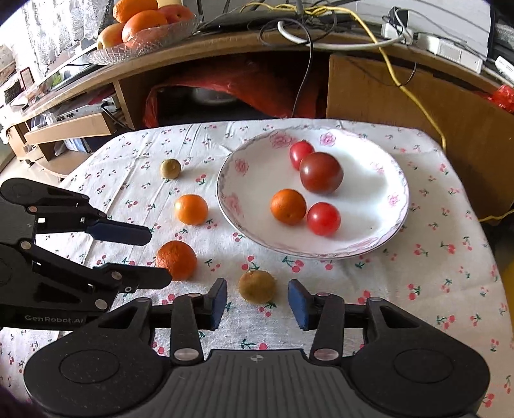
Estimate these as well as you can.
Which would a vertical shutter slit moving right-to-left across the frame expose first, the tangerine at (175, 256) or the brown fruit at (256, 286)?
the brown fruit
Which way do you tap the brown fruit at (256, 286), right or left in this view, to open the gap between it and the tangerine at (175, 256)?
right
